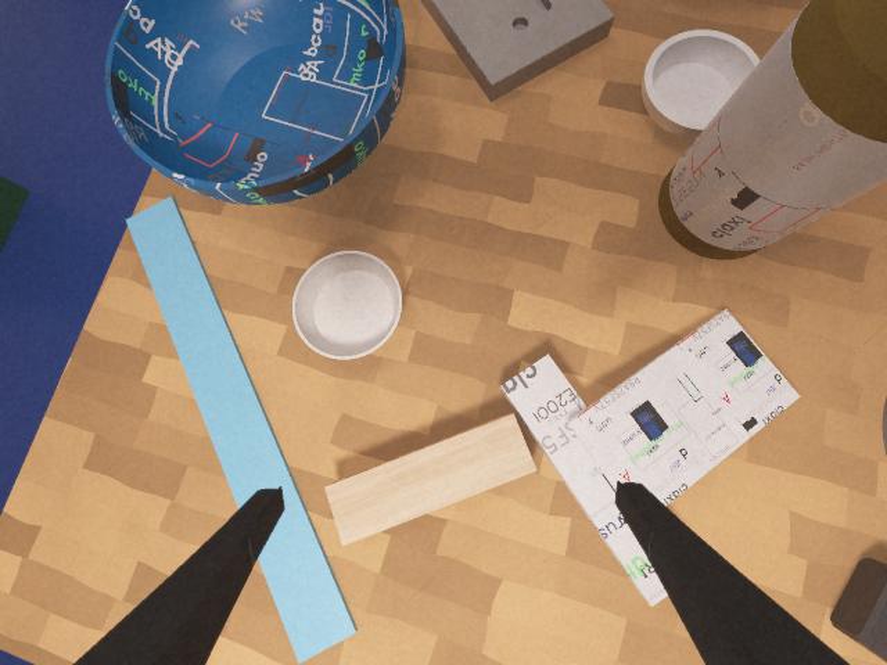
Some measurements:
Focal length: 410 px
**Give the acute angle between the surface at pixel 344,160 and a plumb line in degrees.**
5

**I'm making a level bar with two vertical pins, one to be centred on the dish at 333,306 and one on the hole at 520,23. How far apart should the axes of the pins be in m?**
0.210

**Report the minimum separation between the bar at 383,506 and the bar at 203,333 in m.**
0.019

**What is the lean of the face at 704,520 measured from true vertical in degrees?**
90

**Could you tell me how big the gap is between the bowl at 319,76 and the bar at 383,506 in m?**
0.152

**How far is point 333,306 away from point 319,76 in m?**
0.159

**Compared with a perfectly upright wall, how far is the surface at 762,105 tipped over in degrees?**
0

